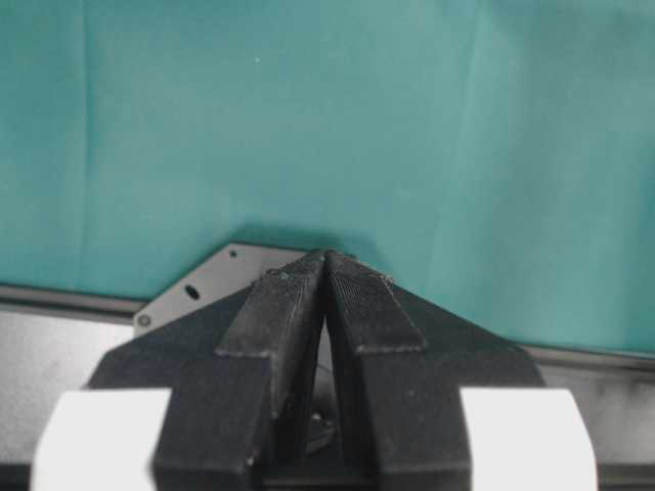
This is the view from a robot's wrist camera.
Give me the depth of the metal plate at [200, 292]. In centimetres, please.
45.1 centimetres.

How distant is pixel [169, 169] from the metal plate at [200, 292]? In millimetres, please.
87 millimetres.

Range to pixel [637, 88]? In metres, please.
0.431 metres.

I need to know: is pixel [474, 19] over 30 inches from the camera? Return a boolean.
False

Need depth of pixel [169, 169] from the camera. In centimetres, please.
44.1 centimetres.

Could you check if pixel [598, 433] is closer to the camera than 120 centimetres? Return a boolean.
True

